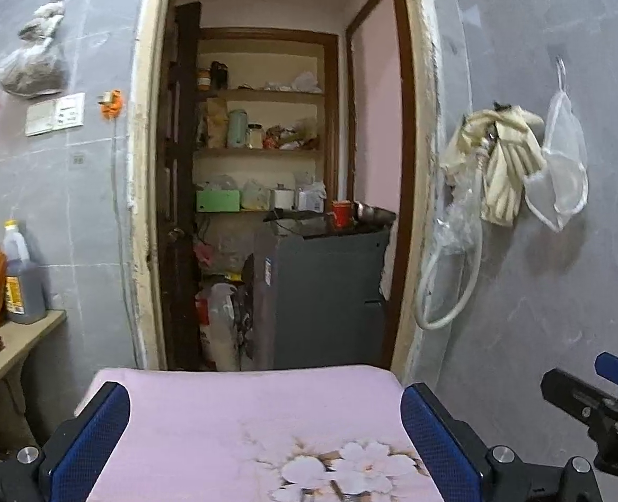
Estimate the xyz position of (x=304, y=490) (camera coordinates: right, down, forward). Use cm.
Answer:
(0.3, 25.6, 28.4)

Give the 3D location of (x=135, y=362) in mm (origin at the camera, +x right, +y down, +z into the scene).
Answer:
(-448, 284, 727)

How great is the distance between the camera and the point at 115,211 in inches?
25.80

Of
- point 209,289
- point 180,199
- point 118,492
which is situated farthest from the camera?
point 209,289

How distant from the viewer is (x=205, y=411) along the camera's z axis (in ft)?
1.294

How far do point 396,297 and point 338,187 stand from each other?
1135mm

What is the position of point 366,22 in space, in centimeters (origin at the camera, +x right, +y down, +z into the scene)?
(35.3, -124.7, 143.9)

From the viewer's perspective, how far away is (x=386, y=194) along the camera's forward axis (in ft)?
4.721

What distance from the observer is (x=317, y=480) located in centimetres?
30.0

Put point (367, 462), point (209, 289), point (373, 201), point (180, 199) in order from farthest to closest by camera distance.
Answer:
point (209, 289) > point (373, 201) > point (180, 199) > point (367, 462)

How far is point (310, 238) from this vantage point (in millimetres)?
1147

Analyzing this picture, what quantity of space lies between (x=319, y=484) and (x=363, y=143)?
5.397 ft

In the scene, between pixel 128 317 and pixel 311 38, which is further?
pixel 311 38

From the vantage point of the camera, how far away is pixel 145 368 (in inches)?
29.28

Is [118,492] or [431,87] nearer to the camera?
[118,492]

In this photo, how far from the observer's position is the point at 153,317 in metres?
0.745

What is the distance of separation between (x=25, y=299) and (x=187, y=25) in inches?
57.34

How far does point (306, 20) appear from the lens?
5.740 ft

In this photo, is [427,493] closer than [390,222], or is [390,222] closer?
[427,493]

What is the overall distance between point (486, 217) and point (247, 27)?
186.2cm

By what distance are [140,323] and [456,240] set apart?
77.9cm

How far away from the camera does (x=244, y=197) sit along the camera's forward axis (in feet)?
6.437

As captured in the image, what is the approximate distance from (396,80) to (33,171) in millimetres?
1349
